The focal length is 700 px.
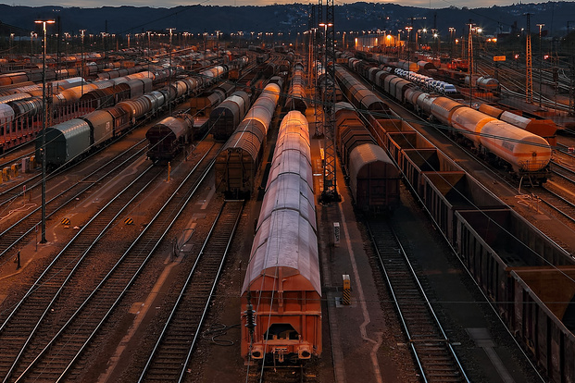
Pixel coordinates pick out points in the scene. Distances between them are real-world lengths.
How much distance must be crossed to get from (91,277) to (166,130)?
71.0 feet

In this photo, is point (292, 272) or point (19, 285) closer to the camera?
point (292, 272)

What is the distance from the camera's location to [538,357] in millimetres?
16725

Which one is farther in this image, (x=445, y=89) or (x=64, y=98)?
(x=445, y=89)

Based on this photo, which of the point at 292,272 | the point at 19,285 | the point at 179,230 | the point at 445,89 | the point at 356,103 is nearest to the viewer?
the point at 292,272

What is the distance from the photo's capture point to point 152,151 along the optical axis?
144 ft

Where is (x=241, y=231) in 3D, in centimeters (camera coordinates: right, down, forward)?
(-199, 172, 2990)

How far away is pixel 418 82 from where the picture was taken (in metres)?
79.3

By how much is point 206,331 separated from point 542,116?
4264 cm

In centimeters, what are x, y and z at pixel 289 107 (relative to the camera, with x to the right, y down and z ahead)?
(15, -788, 6541)

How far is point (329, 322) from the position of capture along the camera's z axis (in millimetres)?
20409

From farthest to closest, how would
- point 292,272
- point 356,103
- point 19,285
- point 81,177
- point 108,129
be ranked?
point 356,103 → point 108,129 → point 81,177 → point 19,285 → point 292,272

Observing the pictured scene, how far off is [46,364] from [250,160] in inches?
735

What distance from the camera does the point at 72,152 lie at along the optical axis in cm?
4214

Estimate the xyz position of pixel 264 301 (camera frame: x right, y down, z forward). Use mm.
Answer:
(-564, 2623, 16815)

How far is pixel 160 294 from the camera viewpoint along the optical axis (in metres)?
22.4

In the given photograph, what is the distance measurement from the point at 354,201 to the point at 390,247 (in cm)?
611

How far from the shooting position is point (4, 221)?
3068cm

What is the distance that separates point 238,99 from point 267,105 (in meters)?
5.49

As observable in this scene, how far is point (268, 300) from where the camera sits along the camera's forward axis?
1679 cm

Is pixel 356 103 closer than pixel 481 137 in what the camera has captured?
No

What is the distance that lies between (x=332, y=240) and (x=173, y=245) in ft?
21.0

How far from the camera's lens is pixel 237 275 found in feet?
79.7
